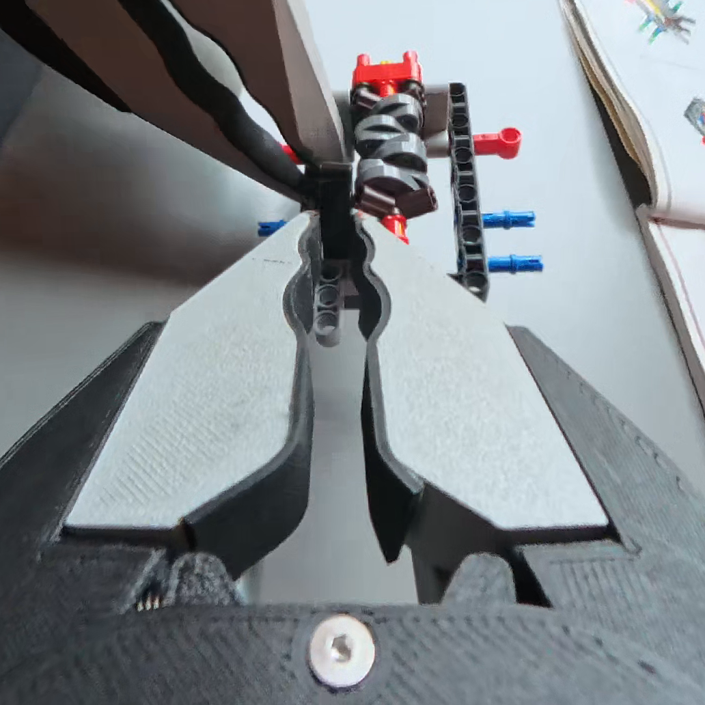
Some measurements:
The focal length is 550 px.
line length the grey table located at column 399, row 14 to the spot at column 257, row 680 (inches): 12.2
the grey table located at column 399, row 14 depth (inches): 10.8
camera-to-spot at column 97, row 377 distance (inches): 3.3
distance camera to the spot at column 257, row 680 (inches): 2.1
